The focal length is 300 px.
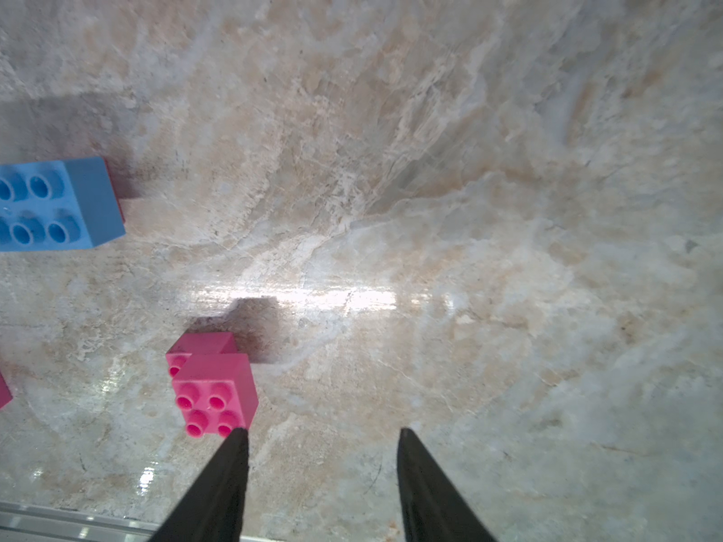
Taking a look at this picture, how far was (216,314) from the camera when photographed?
0.537ft

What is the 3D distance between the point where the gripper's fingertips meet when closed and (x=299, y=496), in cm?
16.5

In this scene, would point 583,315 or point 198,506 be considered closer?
point 198,506

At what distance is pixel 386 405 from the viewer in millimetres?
184

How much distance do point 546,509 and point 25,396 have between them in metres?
0.366

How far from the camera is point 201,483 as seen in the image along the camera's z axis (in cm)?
6.8

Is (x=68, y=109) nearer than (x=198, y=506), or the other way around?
(x=198, y=506)

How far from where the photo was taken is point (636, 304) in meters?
0.157

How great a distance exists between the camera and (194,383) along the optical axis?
0.133m

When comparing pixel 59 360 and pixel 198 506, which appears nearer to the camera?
pixel 198 506

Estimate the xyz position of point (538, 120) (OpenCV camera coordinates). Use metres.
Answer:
(0.069, -0.056, 0.129)

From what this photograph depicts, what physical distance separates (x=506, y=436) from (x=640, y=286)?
10.1 centimetres

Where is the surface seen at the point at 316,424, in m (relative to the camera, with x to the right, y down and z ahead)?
(-0.030, 0.092, 0.192)

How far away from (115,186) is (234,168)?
63mm

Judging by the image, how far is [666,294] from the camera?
0.510ft

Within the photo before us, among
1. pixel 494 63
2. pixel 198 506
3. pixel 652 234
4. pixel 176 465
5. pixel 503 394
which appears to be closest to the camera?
pixel 198 506

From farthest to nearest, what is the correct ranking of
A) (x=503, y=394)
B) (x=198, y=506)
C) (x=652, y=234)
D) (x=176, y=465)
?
(x=176, y=465), (x=503, y=394), (x=652, y=234), (x=198, y=506)

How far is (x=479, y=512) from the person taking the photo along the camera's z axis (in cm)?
21.6

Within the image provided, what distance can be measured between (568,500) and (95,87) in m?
0.336

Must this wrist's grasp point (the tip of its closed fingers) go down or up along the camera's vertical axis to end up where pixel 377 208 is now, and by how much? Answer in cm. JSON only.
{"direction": "up", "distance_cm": 7.8}

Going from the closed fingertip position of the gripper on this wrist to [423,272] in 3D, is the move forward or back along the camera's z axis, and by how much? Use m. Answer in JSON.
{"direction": "forward", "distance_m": 0.058}

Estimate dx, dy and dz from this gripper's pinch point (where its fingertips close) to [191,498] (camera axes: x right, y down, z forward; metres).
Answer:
(-0.027, -0.004, -0.031)

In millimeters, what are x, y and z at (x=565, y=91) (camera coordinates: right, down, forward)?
(77, -64, 126)

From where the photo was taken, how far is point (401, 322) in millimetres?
163

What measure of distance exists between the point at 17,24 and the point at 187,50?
0.076 m

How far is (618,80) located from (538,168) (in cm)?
3.6

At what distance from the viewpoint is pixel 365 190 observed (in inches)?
5.47
